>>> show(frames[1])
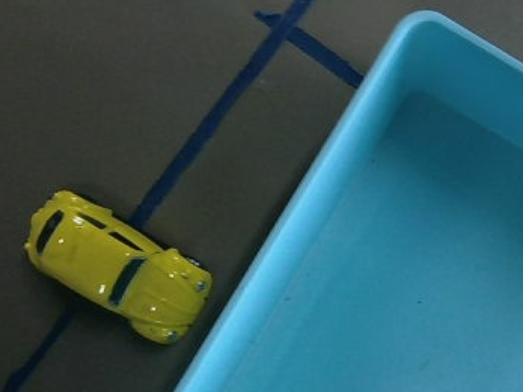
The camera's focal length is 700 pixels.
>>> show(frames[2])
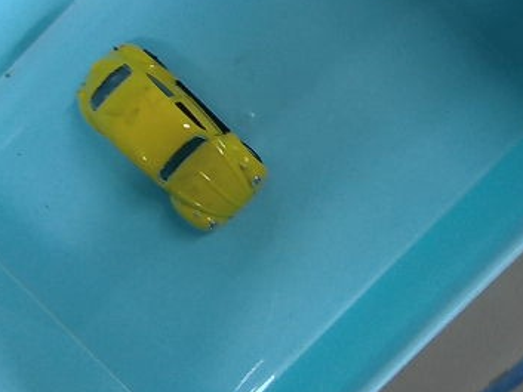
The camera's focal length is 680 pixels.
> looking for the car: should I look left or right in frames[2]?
Left.
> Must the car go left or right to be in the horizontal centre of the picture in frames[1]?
Right.
